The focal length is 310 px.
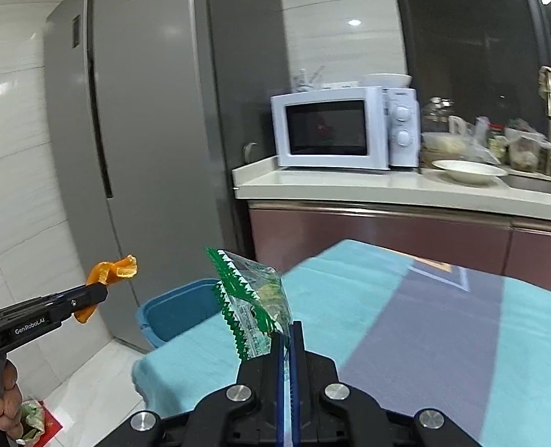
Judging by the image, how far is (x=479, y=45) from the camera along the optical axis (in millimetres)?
968

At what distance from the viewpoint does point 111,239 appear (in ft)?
3.476

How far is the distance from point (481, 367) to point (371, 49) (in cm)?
124.7

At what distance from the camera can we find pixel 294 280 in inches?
18.52

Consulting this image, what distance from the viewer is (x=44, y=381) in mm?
1006

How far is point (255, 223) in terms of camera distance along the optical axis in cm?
87.5

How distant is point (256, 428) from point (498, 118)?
148.8 centimetres

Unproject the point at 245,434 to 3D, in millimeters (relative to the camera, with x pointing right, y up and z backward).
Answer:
(-8, -53, -63)

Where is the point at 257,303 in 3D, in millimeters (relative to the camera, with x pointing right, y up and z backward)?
(-8, -33, -125)

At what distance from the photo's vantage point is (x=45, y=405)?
93.2cm

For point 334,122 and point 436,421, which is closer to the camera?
point 436,421

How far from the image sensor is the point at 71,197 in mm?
1100

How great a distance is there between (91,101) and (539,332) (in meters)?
1.299

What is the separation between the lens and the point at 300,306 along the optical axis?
40.6 cm

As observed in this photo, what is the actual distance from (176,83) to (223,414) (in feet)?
2.712

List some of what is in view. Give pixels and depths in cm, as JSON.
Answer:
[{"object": "green wrapper", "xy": [253, 307], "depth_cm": 12.4}]

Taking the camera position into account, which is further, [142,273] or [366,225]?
[142,273]

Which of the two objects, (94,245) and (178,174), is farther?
(94,245)
